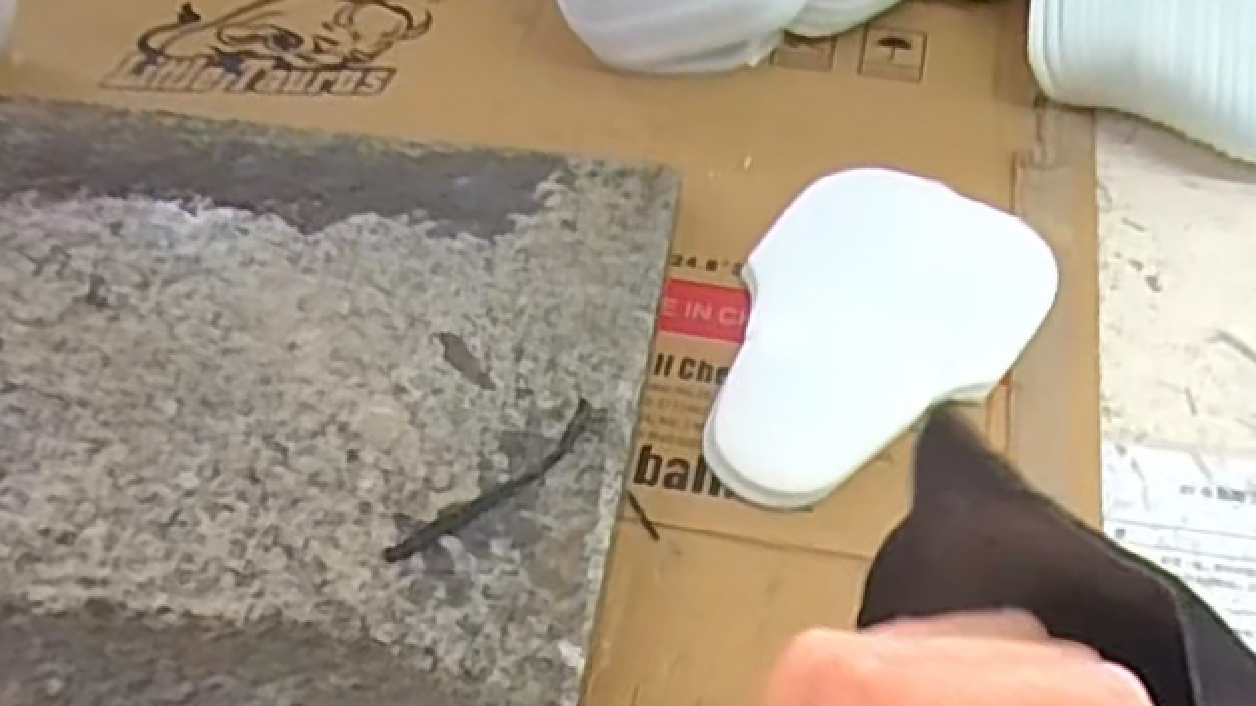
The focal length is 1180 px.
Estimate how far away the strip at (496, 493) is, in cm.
42.7
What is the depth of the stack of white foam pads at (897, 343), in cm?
47.9
